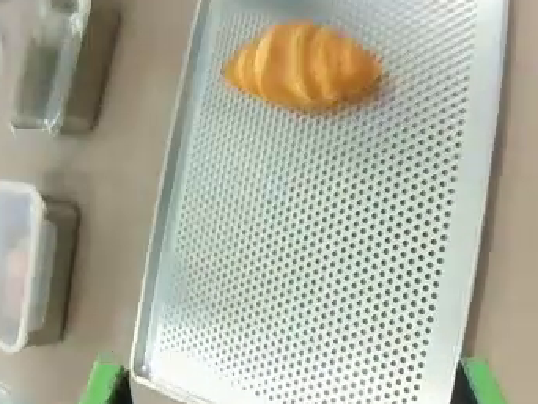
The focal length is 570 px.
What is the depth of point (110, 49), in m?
0.624
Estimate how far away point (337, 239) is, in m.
0.430
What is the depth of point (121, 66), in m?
0.616
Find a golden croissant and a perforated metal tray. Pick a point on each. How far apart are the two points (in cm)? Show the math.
Golden croissant: at (299, 66), depth ≈ 41.7 cm
Perforated metal tray: at (307, 296), depth ≈ 43.8 cm
Gap across the image ≈ 17.4 cm
Depth gap = 43.8 - 41.7 = 2.1 cm
Total distance = √(gap across the image² + depth gap²) = √(17.4² + 2.1²) = 17.5 cm
